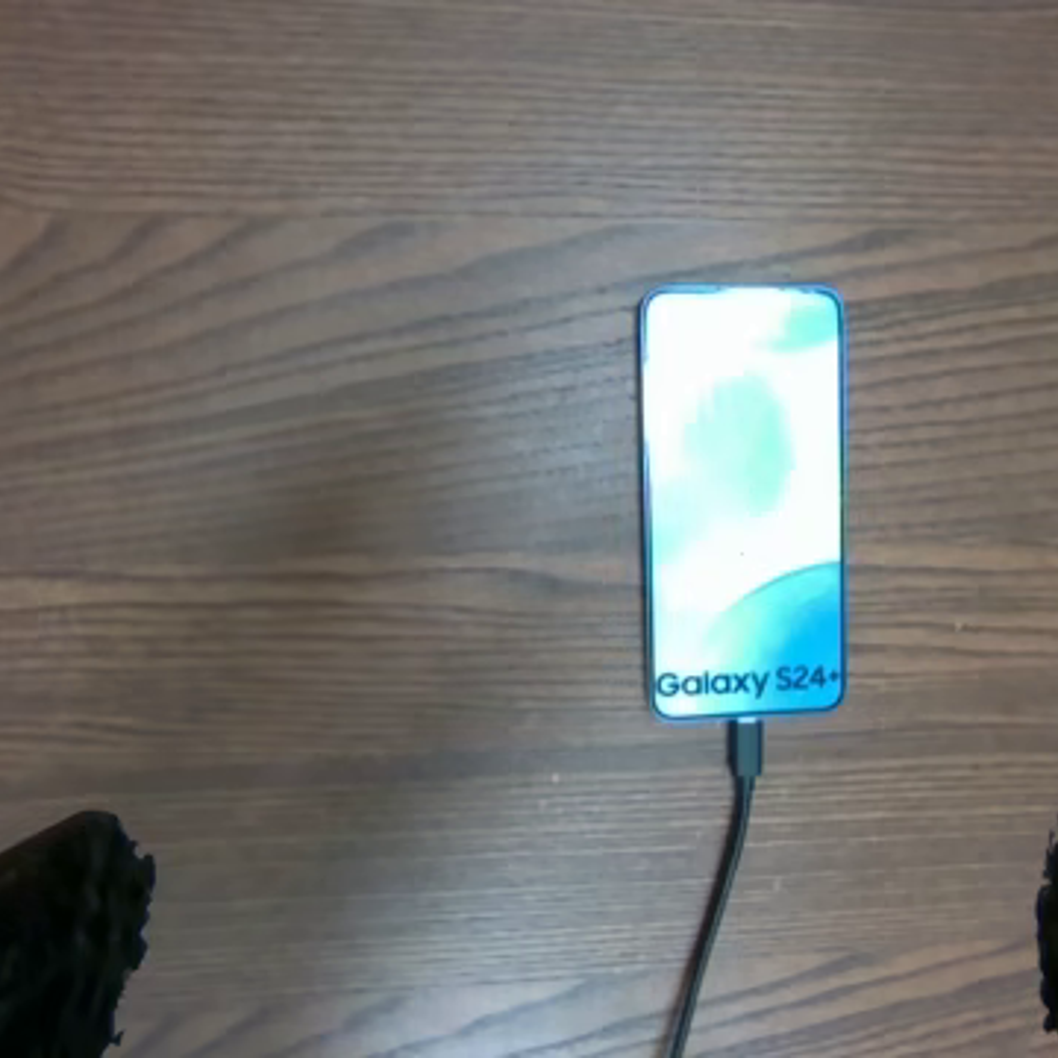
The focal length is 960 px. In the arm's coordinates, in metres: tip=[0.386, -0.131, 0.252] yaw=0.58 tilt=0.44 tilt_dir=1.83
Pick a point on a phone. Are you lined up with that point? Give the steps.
Phone: at (742, 342)
Where the gripper would land: (496, 596)
Error right in the picture: about 0.086 m
Error up in the picture: about 0.093 m
Picture right, in the arm's axes = (cos(yaw), sin(yaw)) = (cos(0.58), sin(0.58)) = (0.836, 0.548)
Picture up, in the arm's axes = (-sin(yaw), cos(yaw)) = (-0.548, 0.836)
Move = error right * picture right + error up * picture up = 0.086 * (0.836, 0.548) + 0.093 * (-0.548, 0.836) = (0.021, 0.125) m
Target = tip + move = (0.386, -0.131) + (0.021, 0.125) = (0.407, -0.006) m
Distance to move = sqrt(0.021^2 + 0.125^2) = 0.127 m
Lined up (within 0.02 m)? 0.127 >= 0.02, so no
